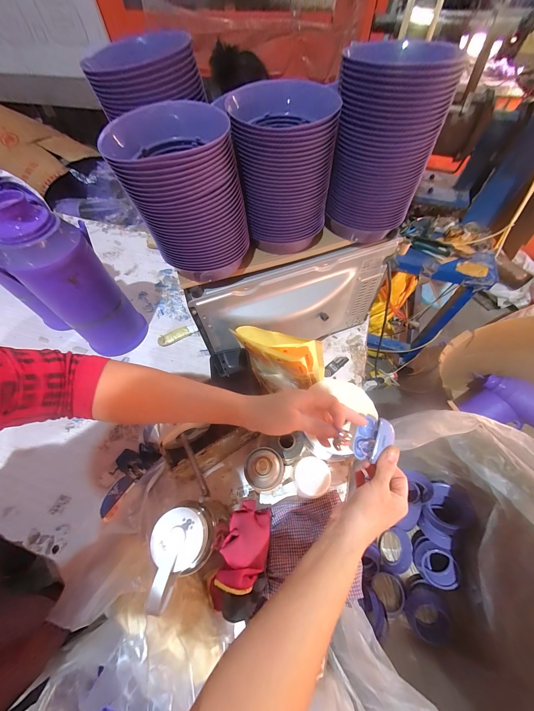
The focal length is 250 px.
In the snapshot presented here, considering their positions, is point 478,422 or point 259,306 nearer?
point 259,306

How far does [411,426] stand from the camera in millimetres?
637

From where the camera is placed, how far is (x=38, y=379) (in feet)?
0.834

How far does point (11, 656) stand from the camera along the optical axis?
421mm

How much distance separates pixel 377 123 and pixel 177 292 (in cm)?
65.3

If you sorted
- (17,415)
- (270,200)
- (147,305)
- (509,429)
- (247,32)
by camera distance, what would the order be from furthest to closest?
(247,32) > (147,305) > (509,429) > (270,200) > (17,415)

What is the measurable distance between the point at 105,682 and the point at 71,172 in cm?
205.7

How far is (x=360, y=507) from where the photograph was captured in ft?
0.979

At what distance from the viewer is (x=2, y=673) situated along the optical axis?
1.321 feet

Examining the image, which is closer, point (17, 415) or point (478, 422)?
point (17, 415)

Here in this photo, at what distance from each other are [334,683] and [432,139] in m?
0.874

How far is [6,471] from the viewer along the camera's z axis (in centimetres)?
55.5

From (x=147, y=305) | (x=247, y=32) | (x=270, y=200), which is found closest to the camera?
(x=270, y=200)

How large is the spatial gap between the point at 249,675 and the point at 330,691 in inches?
12.75

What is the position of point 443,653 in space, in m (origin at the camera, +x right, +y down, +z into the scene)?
(0.532, 0.901, 0.754)

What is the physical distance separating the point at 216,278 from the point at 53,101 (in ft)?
6.345

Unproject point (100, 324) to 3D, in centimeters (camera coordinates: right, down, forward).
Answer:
(-41.4, -7.8, 62.2)

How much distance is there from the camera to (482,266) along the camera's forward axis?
2.654 feet

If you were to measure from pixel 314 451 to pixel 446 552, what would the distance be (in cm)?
80.3

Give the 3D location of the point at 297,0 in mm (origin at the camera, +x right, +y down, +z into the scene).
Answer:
(124, -1430, 1008)

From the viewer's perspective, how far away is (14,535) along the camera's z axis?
49.0cm

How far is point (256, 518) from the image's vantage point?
448 millimetres

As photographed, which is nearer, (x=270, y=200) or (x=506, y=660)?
(x=270, y=200)
